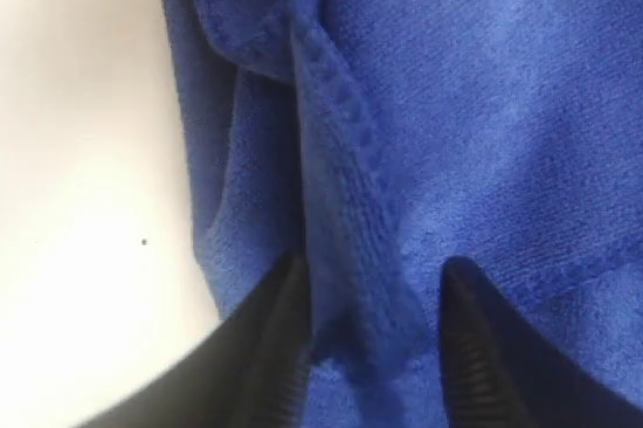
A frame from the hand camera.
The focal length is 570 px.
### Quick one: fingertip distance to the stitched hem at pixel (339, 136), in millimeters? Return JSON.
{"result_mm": 38}

